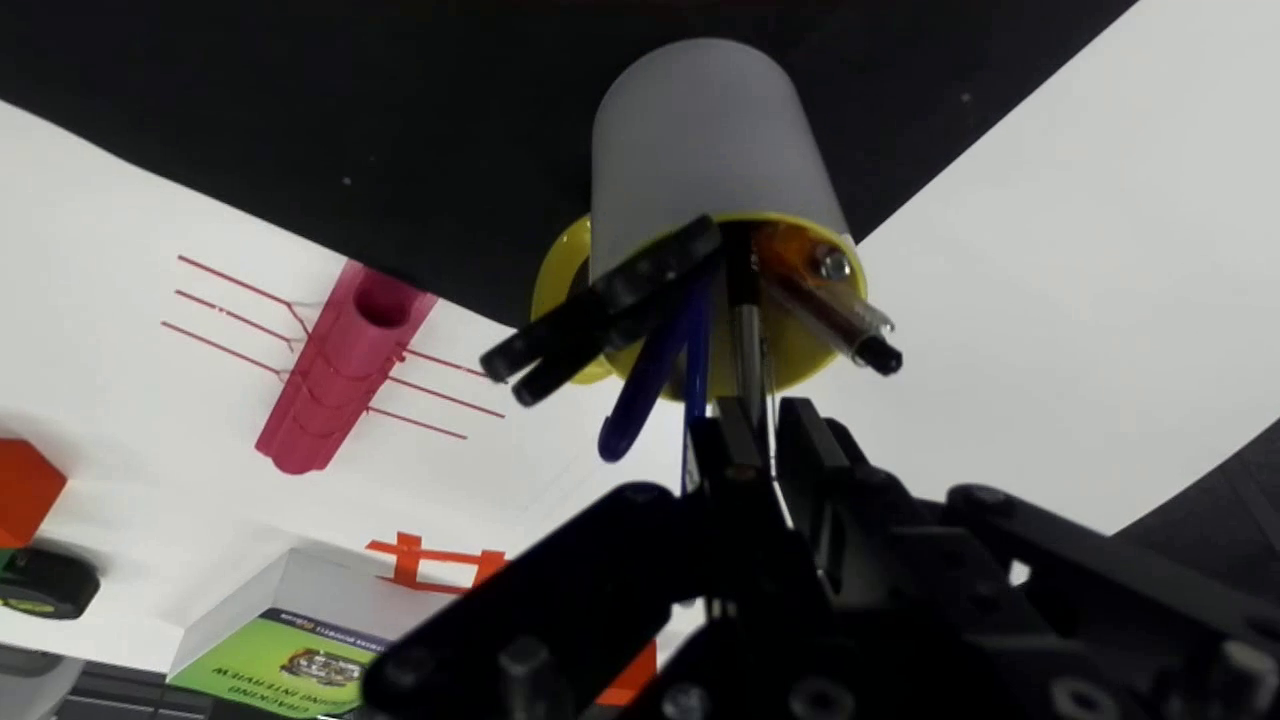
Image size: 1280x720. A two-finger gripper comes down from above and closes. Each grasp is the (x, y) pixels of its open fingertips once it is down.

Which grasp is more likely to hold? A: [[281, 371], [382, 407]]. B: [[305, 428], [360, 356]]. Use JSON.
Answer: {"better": "A", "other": "too_narrow"}

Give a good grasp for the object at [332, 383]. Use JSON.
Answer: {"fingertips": [[256, 358], [416, 401]]}

